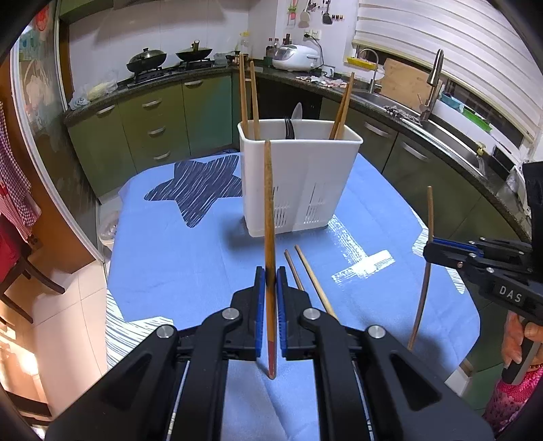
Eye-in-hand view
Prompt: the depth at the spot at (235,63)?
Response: About 1.397 meters from the camera.

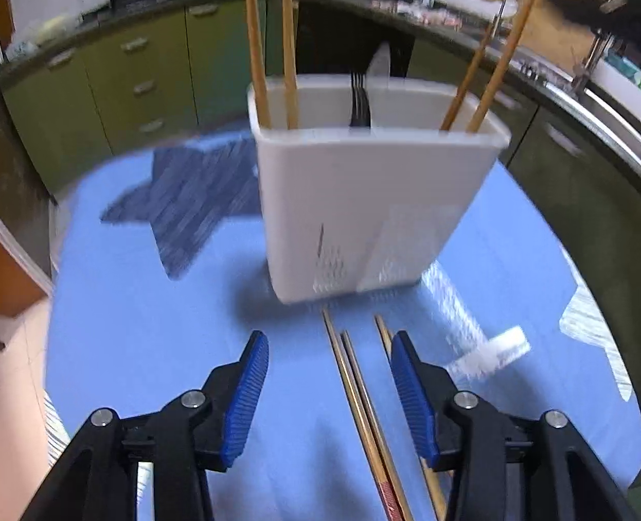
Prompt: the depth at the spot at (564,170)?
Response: About 0.565 meters from the camera.

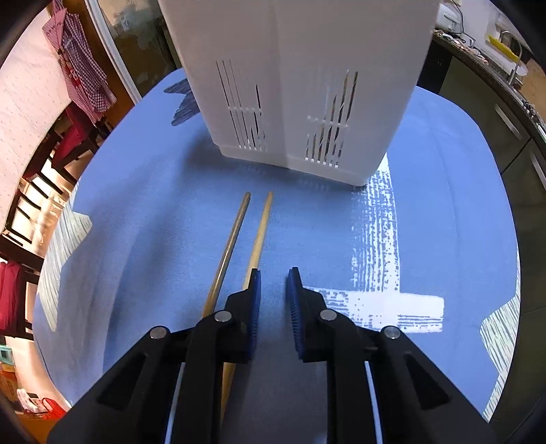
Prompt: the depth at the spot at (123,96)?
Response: About 0.737 meters from the camera.

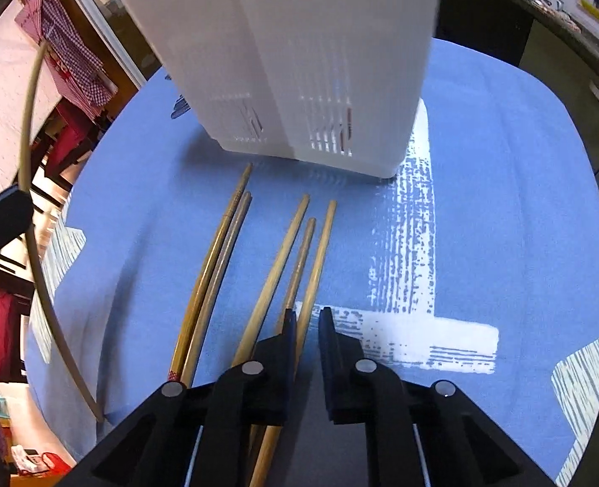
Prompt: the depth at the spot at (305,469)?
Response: About 0.102 meters from the camera.

